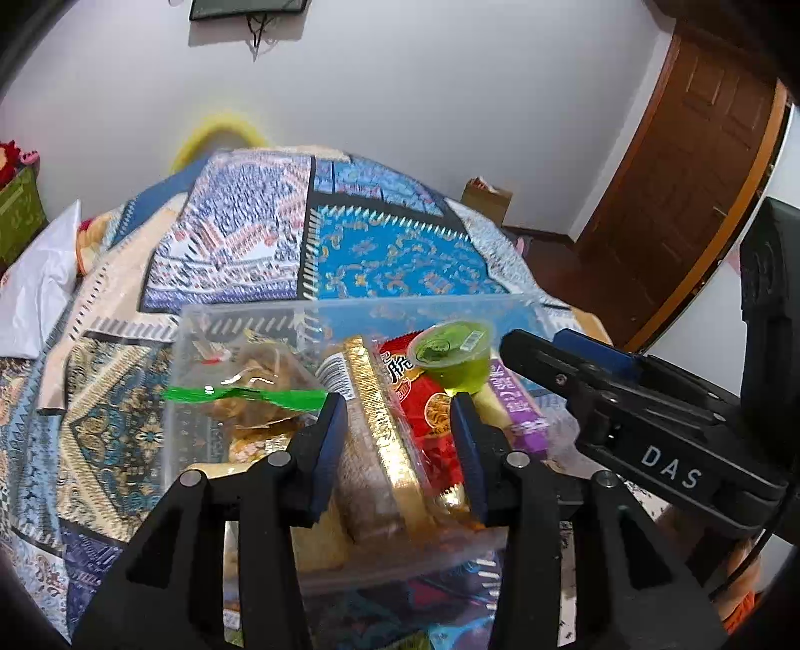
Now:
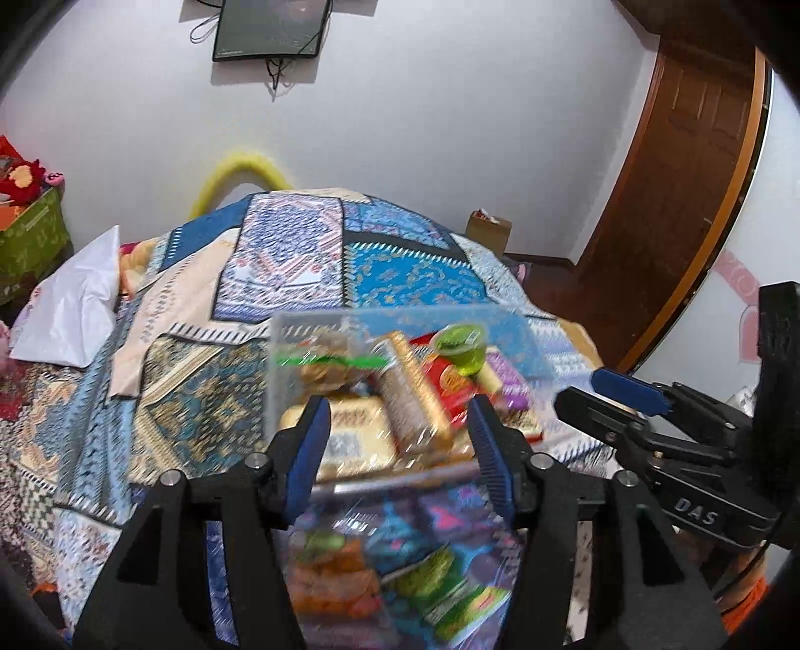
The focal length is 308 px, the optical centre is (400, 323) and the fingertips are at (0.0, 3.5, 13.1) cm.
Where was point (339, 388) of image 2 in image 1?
[269, 428]
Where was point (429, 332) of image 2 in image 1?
[411, 331]
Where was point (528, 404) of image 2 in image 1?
[547, 447]
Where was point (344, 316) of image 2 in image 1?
[297, 309]
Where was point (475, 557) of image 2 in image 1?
[462, 633]
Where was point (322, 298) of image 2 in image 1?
[274, 279]
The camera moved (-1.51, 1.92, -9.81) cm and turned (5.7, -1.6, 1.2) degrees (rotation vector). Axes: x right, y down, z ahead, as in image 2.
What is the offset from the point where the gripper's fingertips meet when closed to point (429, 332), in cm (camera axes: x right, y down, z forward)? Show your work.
In image 1: (411, 331)
Lens distortion: small
Corrected for the turn = (411, 331) rotated by (-5.7, 1.6, -1.2) degrees = (420, 362)
Parallax in y = 362 - 332 = 30 px
Pixels from centre = 362 - 323 = 39 px
Depth = (focal length * move down - pixels from centre * move ahead) / parallax = (308 * 1.92 - 39 * (-9.81)) / 30 = (591.36 - (-382.59)) / 30 = 973.95 / 30 = 32.5 cm
Right of the camera = (x - centre x) * depth / focal length = (429 - 400) * 32.5 / 308 = 3.1 cm
Down from the camera = (y - centre y) * depth / focal length = (332 - 323) * 32.5 / 308 = 0.9 cm
Offset = (right, down, depth) - fingertips = (3.1, 0.9, 32.5) - (0.0, 3.5, 13.1) = (3.1, -2.6, 19.4) cm
Between the fingers? no
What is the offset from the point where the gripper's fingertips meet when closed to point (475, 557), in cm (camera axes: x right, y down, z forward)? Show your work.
In image 1: (462, 633)
Lens distortion: too large to triangulate
Estimated depth ~ 19.1 cm
Right of the camera ~ 6.1 cm
Down from the camera ~ 19.0 cm
Offset = (right, down, depth) - fingertips = (6.1, 19.0, 19.1) - (0.0, 3.5, 13.1) = (6.1, 15.5, 6.0) cm
Between the fingers? no
